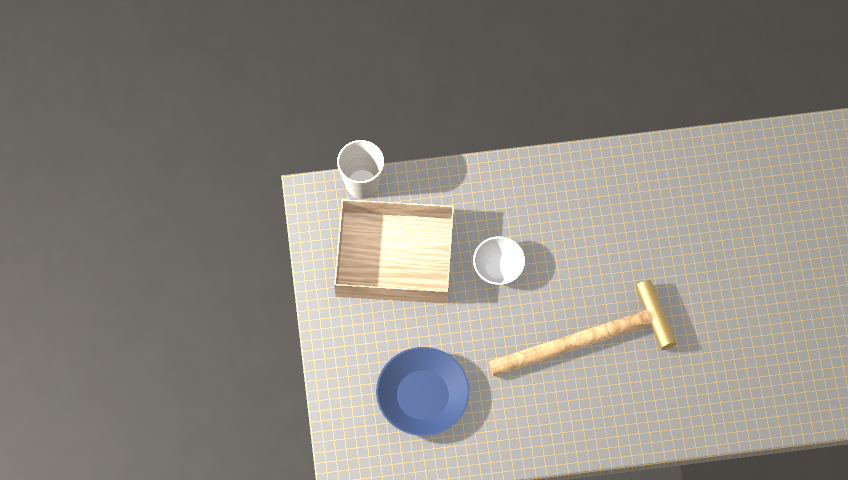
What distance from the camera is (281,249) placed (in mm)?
4267

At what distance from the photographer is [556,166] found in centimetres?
365.9

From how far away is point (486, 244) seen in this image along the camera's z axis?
3.585 meters

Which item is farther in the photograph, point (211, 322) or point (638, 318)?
point (211, 322)

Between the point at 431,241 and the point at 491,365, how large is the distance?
0.236 meters

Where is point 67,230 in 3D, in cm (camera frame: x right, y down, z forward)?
(-67.5, -1.8, 428.4)

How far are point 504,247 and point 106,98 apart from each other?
3.689ft

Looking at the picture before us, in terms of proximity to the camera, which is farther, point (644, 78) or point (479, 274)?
point (644, 78)

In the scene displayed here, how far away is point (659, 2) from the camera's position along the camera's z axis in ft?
14.630

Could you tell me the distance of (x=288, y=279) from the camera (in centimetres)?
424.5

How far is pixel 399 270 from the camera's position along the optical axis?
359.0cm

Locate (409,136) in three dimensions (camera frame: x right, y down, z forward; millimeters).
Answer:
(-28, -199, 4354)

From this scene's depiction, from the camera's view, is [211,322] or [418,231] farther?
[211,322]

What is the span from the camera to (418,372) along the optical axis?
3525 millimetres

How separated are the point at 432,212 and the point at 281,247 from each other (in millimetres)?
725

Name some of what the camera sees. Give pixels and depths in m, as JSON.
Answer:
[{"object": "bowl", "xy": [498, 260], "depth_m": 3.594}, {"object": "bin", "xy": [394, 251], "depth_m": 3.602}]

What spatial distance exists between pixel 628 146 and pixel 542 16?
0.835m

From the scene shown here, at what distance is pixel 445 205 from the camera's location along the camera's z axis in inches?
140.88
